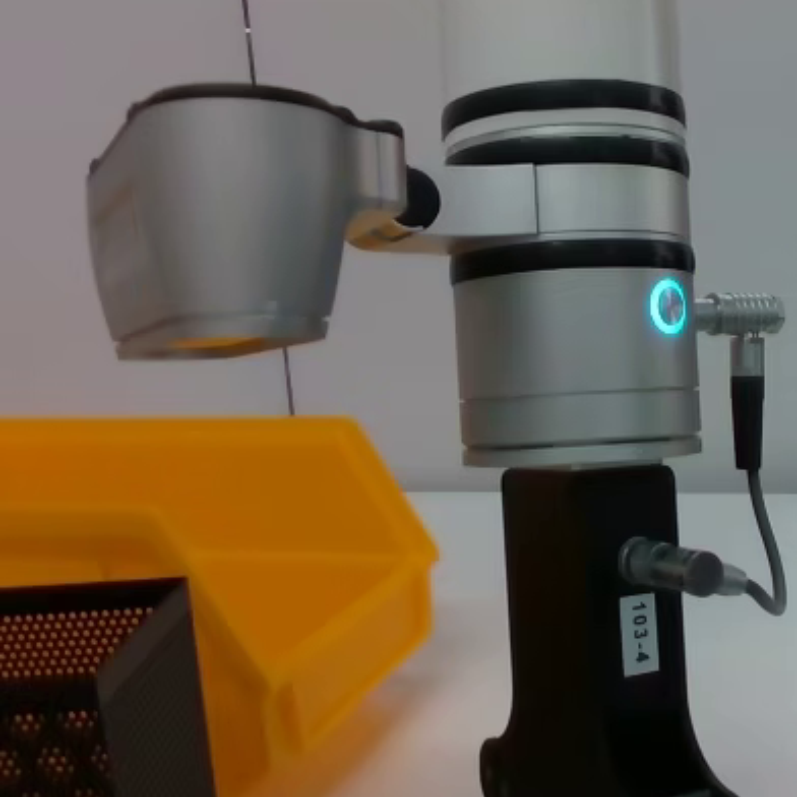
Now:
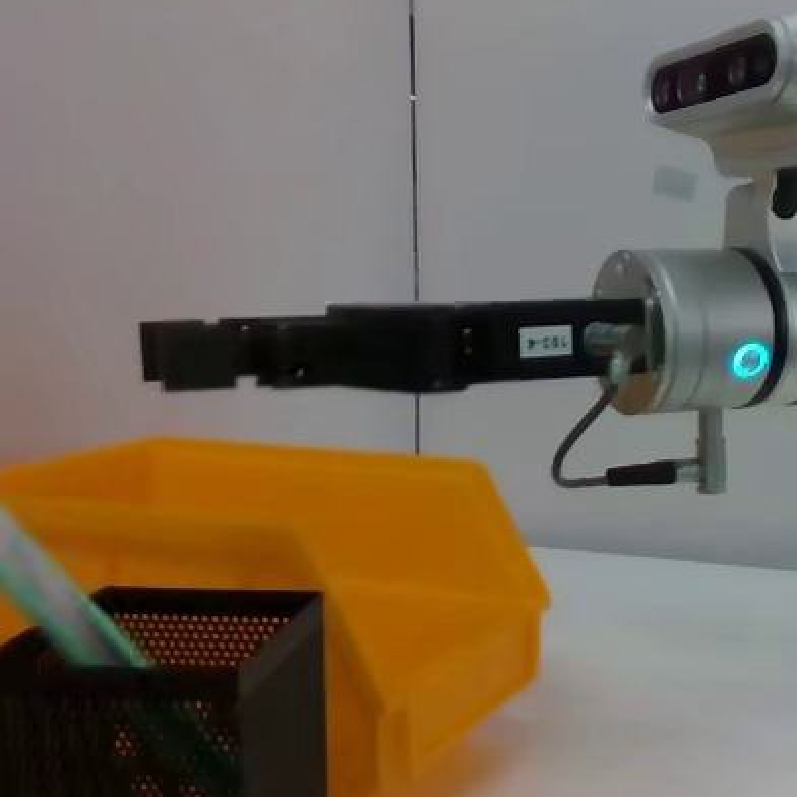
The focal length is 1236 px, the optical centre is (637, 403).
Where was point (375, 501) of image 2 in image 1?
[242, 468]
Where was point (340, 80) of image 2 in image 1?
[166, 19]
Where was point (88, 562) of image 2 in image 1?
out of view
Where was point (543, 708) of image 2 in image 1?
[441, 661]
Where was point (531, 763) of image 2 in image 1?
[432, 720]
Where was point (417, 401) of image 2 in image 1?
[286, 353]
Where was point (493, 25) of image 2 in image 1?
out of view
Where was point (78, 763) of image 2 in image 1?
out of view
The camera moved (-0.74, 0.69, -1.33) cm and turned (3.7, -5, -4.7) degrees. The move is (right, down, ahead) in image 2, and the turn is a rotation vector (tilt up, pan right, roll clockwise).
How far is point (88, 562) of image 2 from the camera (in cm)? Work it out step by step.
Same point in image 1: out of view, so can't triangulate
Estimated depth ≈ 46.7 cm
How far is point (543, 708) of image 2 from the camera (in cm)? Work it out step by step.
Same point in image 1: (441, 661)
Lens distortion: small
With the camera's turn undone = (441, 661) rotated by (-3.7, 5, 4.7) degrees = (524, 730)
Parallax in y = 730 - 708 = 22 px
Pixels from centre = 730 - 403 = 327 px
Depth = (focal length * move down - pixels from centre * move ahead) / parallax = (1236 * 0.69 - 327 * (-1.33)) / 22 = (852.84 - (-434.91)) / 22 = 1287.75 / 22 = 58.5 cm
